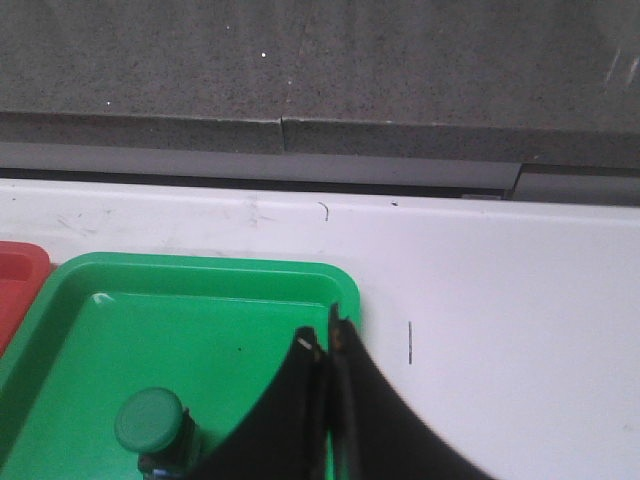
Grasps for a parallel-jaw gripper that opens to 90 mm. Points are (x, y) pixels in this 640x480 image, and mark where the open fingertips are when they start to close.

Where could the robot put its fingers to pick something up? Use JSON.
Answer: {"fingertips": [[116, 473], [203, 404]]}

